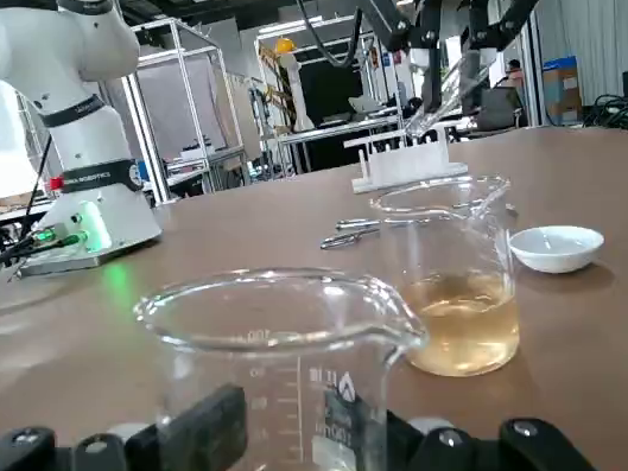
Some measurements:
Please determine whether the spot at (58, 305) is closer to the camera than the spot at (468, 153). Reply YES or NO.
YES

what is the distance from camera to the spot at (588, 207) minus the distance to the spot at (343, 380)
Answer in cm. A rough figure will do. Answer in a sentence.
How much farther the spot at (588, 207) is than the spot at (343, 380) from the camera: 38 cm.

Work out how far the spot at (405, 21) is from the camera's viewpoint. Answer in cm. A rough figure will do. Answer in a sentence.
The range from the camera to the spot at (405, 21) is 32 cm.

In terms of distance to the camera, which is greater: the spot at (254, 324) or the spot at (58, 352)? Answer in a sentence.
Between the spot at (254, 324) and the spot at (58, 352), the one lying at greater depth is the spot at (58, 352).

How far are the spot at (588, 207) and the spot at (58, 305) from each other, in cm? A rough figure will do. Answer in a sentence.
The straight-line distance between the spot at (588, 207) and the spot at (58, 305) is 62 cm.

